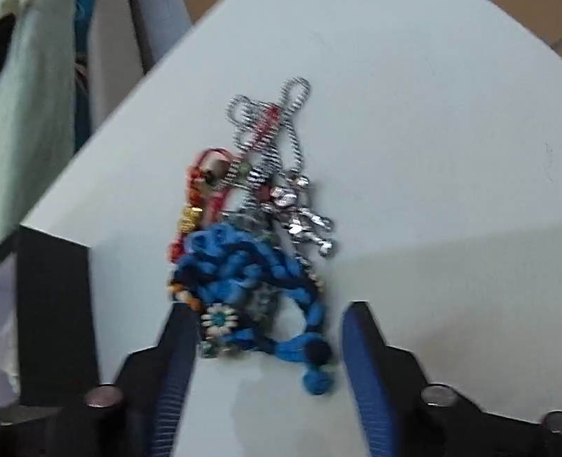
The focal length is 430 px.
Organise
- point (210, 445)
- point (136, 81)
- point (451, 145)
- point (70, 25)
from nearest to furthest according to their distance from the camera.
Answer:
point (451, 145), point (210, 445), point (70, 25), point (136, 81)

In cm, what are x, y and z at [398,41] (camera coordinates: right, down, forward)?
(5.5, -8.5, 18.0)

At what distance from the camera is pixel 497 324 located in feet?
0.429

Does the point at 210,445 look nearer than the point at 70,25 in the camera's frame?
Yes

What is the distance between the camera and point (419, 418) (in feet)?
0.248

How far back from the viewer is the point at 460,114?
0.510 feet

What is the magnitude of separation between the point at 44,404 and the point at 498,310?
8.82 inches

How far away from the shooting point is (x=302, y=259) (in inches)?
7.12

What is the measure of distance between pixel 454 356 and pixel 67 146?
23.76 inches

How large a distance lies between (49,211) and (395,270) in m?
0.297

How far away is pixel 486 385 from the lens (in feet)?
0.417

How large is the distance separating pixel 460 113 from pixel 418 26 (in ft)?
0.168

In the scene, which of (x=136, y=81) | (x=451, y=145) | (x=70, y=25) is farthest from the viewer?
(x=136, y=81)

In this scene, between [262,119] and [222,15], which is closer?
[262,119]

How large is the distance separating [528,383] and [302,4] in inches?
8.57

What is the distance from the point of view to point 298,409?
0.165 metres

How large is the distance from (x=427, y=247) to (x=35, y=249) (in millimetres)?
225

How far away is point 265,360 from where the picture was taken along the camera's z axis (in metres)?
0.181

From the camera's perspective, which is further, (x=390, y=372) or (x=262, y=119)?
(x=262, y=119)

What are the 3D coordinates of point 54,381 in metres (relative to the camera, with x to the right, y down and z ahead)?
(-0.128, 0.089, 0.210)

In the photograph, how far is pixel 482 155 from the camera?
147 millimetres

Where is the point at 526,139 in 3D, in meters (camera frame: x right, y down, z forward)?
(0.091, -0.031, 0.137)

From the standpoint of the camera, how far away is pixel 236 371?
188 mm
